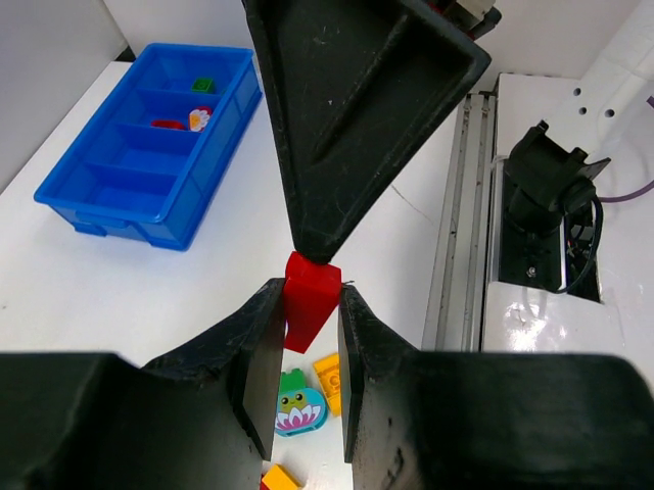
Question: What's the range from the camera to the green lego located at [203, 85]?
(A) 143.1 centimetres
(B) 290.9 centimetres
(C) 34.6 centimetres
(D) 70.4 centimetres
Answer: (D) 70.4 centimetres

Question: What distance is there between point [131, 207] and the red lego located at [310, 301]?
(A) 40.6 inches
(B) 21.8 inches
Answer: (B) 21.8 inches

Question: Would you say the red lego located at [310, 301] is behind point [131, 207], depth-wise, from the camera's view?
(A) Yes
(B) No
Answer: (B) No

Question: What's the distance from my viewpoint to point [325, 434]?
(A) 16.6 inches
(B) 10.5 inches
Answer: (A) 16.6 inches

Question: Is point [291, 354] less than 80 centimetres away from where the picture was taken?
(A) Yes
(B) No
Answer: (A) Yes

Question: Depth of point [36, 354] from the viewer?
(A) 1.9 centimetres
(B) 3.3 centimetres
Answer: (B) 3.3 centimetres

